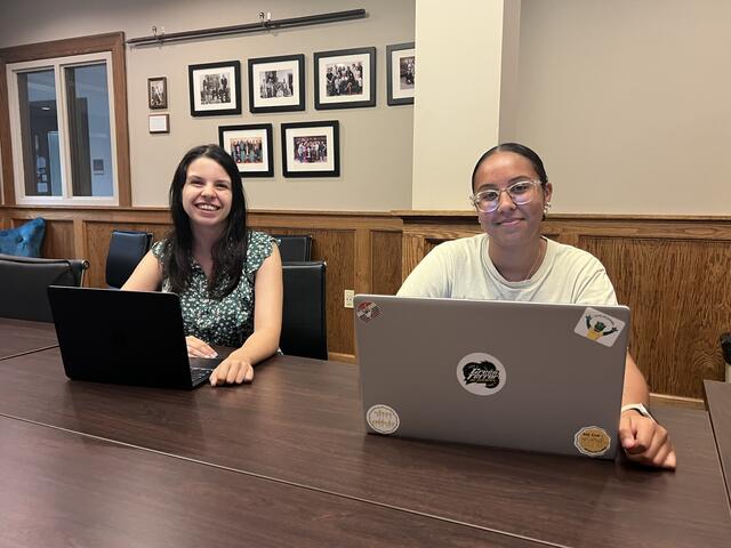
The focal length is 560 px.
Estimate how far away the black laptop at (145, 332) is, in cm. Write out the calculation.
Edge pixels: (57, 344), (222, 357)
Real span: about 32.8 cm
Apparent span = sqrt((222 - 57)^2 + (357 - 344)^2) = 166 px
Depth = focal length * real span / apparent span = 560 * 32.8 / 166 = 110.7 cm
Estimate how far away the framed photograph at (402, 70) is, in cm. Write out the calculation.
Edge pixels: (400, 43), (401, 105)
Real span: about 34.2 cm
Apparent span = sqrt((401 - 400)^2 + (105 - 43)^2) = 62 px
Depth = focal length * real span / apparent span = 560 * 34.2 / 62 = 308.9 cm
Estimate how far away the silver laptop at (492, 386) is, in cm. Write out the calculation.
Edge pixels: (358, 370), (623, 382)
Real span: about 38.3 cm
Apparent span = sqrt((623 - 358)^2 + (382 - 370)^2) = 265 px
Depth = focal length * real span / apparent span = 560 * 38.3 / 265 = 80.9 cm
